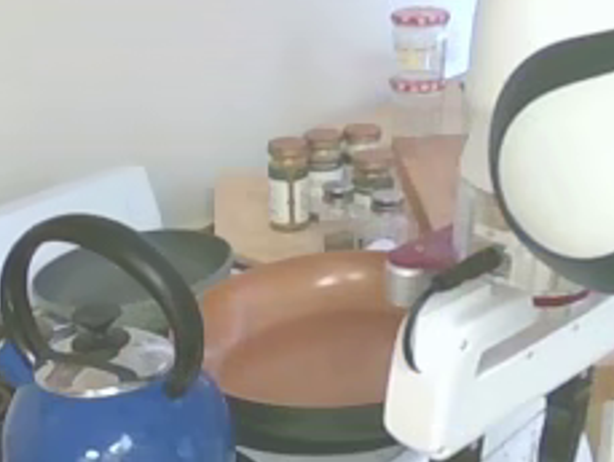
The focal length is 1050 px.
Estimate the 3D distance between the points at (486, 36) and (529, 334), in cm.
16.0
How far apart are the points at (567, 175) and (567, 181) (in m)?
0.002
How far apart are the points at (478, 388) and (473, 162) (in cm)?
11.4
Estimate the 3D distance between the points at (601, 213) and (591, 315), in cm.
22.5
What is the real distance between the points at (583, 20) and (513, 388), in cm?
19.5
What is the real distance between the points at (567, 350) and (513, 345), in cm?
5.3
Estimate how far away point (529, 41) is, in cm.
48.5
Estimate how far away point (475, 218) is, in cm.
53.6
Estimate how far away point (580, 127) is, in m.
0.382
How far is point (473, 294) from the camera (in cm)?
52.8
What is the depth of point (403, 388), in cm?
52.8
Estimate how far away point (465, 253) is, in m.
0.550
